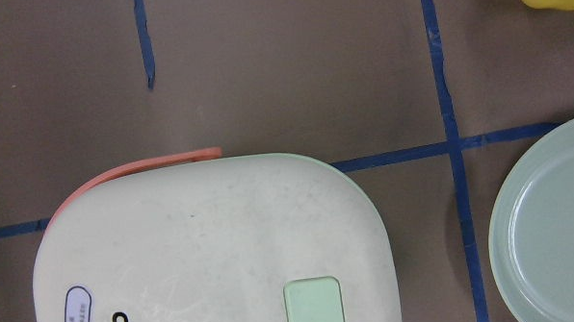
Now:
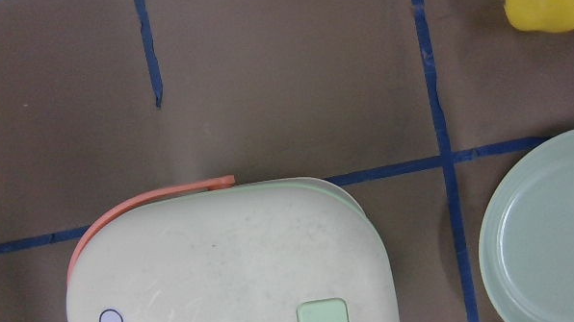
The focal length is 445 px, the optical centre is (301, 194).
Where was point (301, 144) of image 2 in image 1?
[300, 129]
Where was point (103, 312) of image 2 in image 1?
[70, 290]
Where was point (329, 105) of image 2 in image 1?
[330, 87]
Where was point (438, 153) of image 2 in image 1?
[445, 139]
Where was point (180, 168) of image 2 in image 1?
[172, 153]
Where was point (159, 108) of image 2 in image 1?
[151, 89]
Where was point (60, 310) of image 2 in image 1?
hidden
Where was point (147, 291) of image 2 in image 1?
[119, 267]
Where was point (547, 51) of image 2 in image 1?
[561, 31]
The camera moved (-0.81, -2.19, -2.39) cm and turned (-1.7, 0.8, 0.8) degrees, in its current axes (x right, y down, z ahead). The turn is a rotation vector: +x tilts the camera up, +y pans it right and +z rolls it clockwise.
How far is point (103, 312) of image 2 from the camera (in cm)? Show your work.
Same point in image 1: (70, 290)
Lens distortion: small
Without the rotation = (70, 290) rotated by (1.7, -0.8, -0.8) degrees = (65, 280)
Parallax in x = 65 − 103 = -38 px
Pixels from centre = 65 − 301 = -236 px
Depth = (focal length × move right − pixels from centre × move ahead) / parallax = (445 × (-0.81) − (-236) × (-2.39)) / (-38) = (-360.45 − 564.04) / (-38) = -924.49 / (-38) = 24.3 cm
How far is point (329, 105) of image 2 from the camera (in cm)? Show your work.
Same point in image 1: (330, 87)
Lens distortion: small
Without the rotation = (330, 87) rotated by (1.7, -0.8, -0.8) degrees = (322, 73)
Parallax in y = 73 − 105 = -32 px
Pixels from centre = 73 − 194 = -121 px
Depth = (focal length × move down − pixels from centre × move ahead) / parallax = (445 × (-2.19) − (-121) × (-2.39)) / (-32) = (-974.55 − 289.19) / (-32) = -1263.74 / (-32) = 39.5 cm
